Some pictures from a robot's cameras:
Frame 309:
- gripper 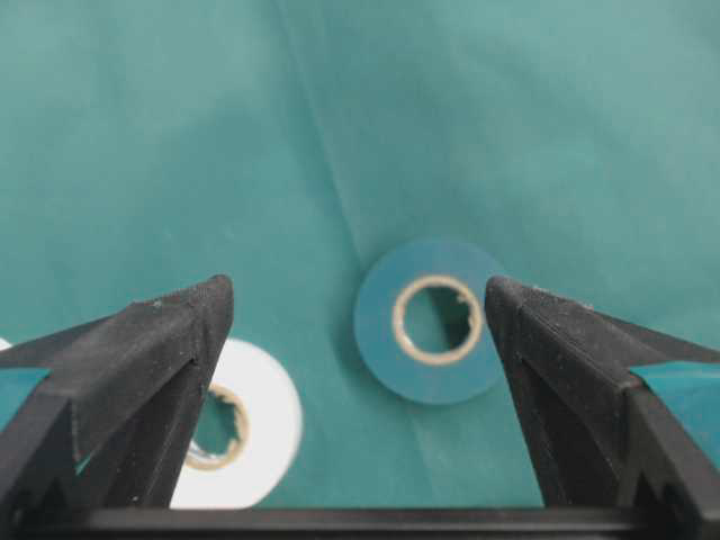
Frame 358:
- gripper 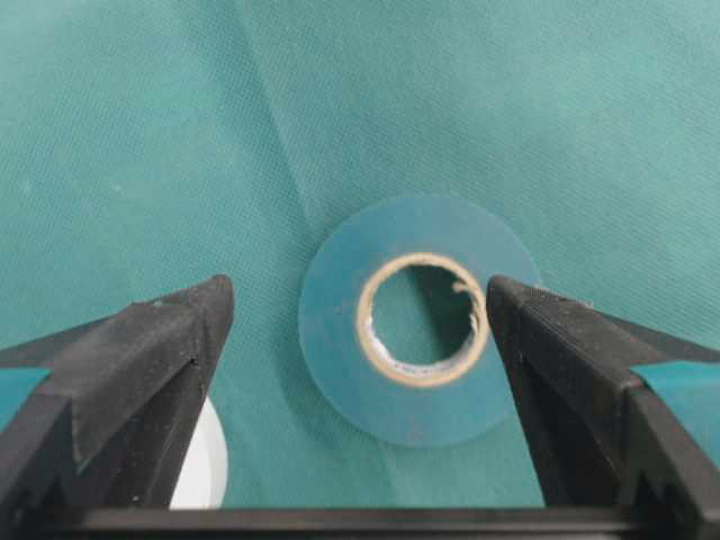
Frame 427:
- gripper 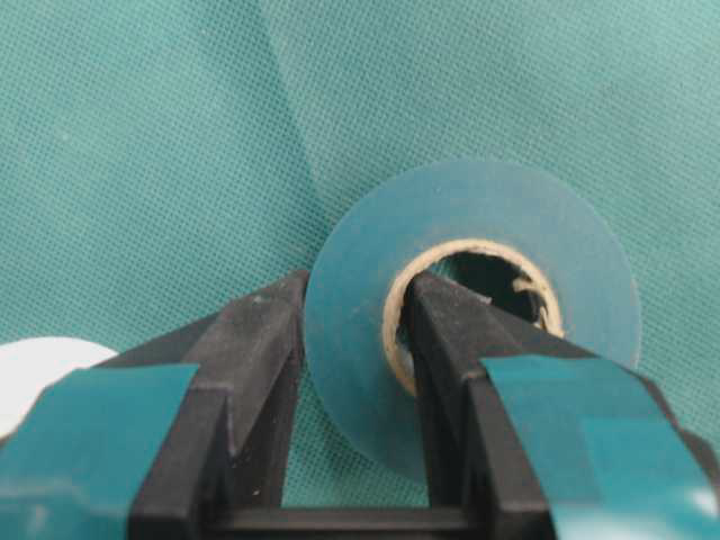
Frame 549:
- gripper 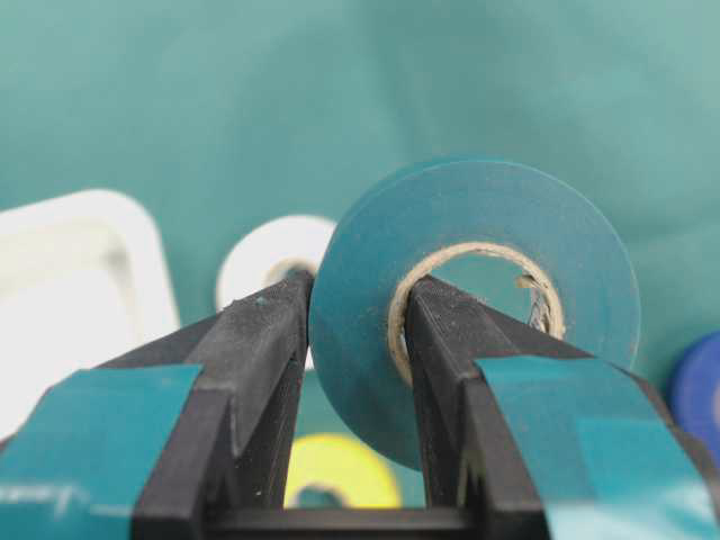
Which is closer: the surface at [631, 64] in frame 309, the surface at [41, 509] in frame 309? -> the surface at [41, 509] in frame 309
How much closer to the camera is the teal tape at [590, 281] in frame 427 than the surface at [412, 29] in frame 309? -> 8.1in
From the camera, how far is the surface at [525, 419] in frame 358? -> 5.6in
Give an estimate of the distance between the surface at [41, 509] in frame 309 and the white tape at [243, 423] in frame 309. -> 9.4in
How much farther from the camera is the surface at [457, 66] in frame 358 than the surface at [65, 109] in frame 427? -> 2.0in
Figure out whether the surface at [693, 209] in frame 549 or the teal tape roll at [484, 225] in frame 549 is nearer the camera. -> the teal tape roll at [484, 225] in frame 549
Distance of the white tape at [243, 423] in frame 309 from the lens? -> 12.6in
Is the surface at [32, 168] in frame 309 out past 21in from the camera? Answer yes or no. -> no
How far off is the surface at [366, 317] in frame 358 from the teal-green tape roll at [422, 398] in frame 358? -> 1.2in
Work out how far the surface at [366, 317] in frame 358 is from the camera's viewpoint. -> 8.5in
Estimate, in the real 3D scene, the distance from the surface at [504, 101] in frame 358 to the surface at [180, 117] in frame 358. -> 4.1in
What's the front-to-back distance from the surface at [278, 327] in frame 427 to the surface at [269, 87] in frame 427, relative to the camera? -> 2.0in
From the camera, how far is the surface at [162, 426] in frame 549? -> 3.2in
